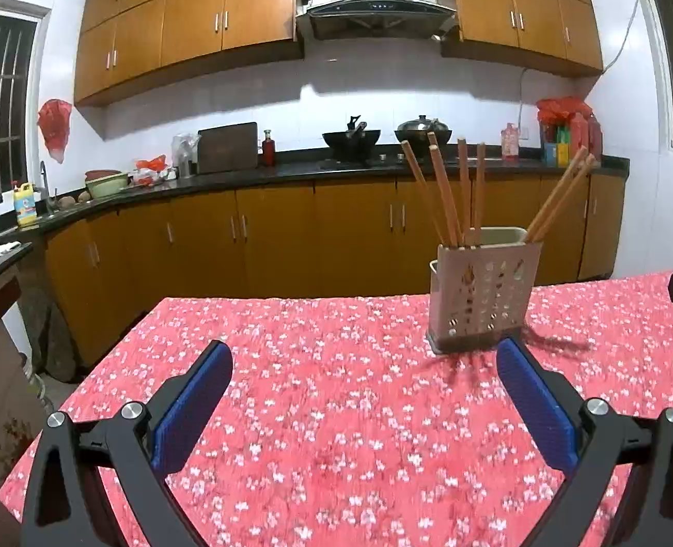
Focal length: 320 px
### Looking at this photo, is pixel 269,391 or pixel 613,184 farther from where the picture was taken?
pixel 613,184

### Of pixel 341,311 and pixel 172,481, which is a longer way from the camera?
pixel 341,311

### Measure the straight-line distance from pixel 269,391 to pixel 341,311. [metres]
0.19 m

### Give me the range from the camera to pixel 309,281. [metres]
1.60 m

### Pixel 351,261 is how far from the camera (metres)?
1.55 m

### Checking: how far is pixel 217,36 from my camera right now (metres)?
1.29 m

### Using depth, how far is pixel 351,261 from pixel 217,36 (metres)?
1.45 m

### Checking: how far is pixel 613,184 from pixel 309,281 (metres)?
1.91 m

